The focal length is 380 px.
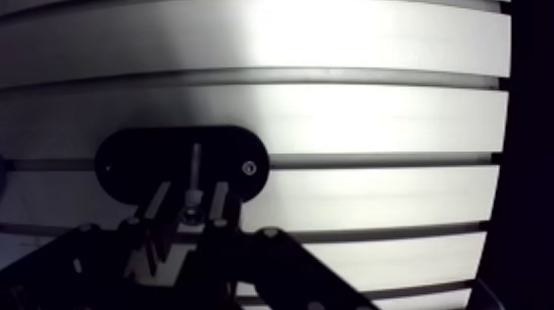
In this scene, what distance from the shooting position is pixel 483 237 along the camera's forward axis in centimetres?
23.9

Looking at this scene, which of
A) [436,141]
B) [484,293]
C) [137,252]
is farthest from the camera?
[484,293]

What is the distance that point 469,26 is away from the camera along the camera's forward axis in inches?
7.79

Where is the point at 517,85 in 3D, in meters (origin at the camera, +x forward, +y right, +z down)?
(0.215, 0.164, -0.047)

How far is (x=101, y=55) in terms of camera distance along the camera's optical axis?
19.7 centimetres

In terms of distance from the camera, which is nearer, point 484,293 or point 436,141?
point 436,141

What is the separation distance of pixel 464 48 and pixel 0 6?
297 millimetres

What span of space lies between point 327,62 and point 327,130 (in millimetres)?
39

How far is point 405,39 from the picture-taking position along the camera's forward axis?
20.0 cm

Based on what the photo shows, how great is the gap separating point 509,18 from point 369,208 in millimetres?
155

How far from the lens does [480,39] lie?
200mm

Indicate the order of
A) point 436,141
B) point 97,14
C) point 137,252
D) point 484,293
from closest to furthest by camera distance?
point 137,252 < point 97,14 < point 436,141 < point 484,293

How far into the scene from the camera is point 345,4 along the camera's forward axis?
19.4cm

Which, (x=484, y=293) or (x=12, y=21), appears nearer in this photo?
(x=12, y=21)

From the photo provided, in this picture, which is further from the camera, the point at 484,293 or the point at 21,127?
the point at 484,293

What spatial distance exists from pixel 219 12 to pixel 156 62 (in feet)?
0.147

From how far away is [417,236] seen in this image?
0.778 feet

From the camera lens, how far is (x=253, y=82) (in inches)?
8.16

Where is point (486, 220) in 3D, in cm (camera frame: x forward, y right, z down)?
(23.9, 15.2, 4.6)

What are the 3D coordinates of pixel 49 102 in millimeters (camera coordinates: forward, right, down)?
(203, -142, -34)

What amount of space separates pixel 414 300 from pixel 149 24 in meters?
0.257

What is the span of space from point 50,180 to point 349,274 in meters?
0.211

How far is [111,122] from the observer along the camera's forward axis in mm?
208
